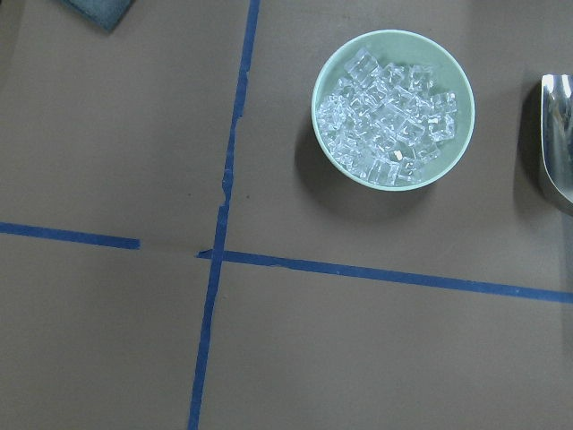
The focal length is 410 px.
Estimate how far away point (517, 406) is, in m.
0.381
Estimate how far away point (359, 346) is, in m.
0.381
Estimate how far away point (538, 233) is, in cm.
39.4
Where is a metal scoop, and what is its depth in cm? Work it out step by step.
Position in the image: (560, 143)
Endpoints: (555, 74), (555, 205)
Size in pixels = 205 - 74 = 131 px
Real size ≈ 12.6 cm
Distance = focal length · real size / size in pixels = 410 · 12.6 / 131 = 39.4 cm
